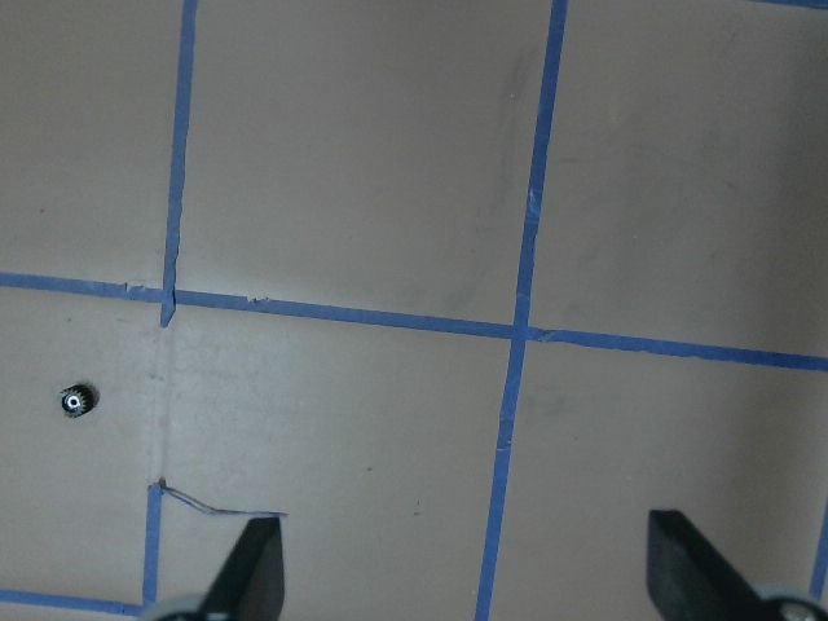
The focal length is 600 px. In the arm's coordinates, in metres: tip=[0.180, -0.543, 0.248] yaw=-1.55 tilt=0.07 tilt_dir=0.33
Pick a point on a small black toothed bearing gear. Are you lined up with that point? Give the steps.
Small black toothed bearing gear: pixel (79, 400)
Going straight down, the gripper lands at: (443, 376)
Error right in the image ≈ -0.257 m
Error up in the image ≈ -0.012 m
Image right, in the arm's axes = (cos(yaw), sin(yaw)) = (cos(-1.55), sin(-1.55)) = (0.021, -1.000)
Image up, in the arm's axes = (-sin(yaw), cos(yaw)) = (1.000, 0.021)
Move = error right · image right + error up · image up = -0.257 · (0.021, -1.000) + (-0.012) · (1.000, 0.021) = (-0.017, 0.257) m
Target = tip + move = (0.180, -0.543) + (-0.017, 0.257) = (0.163, -0.286) m
Distance to move = √((-0.017)² + 0.257²) = 0.258 m
Lined up (within 0.02 m)? 0.258 ≥ 0.02, so no
